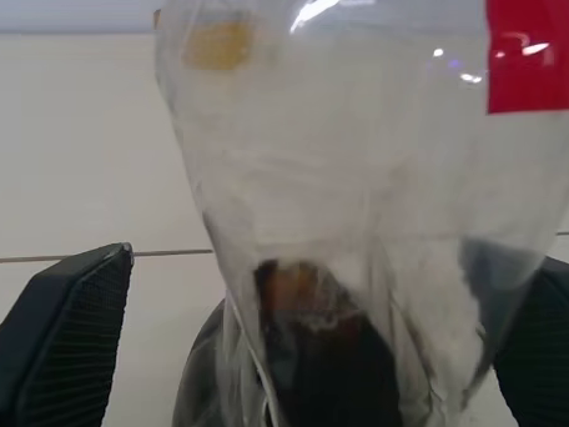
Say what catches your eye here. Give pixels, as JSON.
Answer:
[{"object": "little dark drink", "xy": [327, 397]}]

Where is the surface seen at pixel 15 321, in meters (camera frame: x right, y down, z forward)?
(-0.037, 0.015, 0.065)

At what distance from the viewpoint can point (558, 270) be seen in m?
0.077

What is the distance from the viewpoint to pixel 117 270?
8.9 cm

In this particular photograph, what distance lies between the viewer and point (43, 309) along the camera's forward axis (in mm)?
67

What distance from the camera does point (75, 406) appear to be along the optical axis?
0.222 ft

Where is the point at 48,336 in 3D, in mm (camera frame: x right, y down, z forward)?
(-31, 16, 63)

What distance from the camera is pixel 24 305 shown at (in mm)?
68

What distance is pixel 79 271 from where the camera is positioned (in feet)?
0.250

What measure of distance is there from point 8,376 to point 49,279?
0.063 feet

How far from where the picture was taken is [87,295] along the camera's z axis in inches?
2.94

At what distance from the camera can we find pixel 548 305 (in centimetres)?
7.7
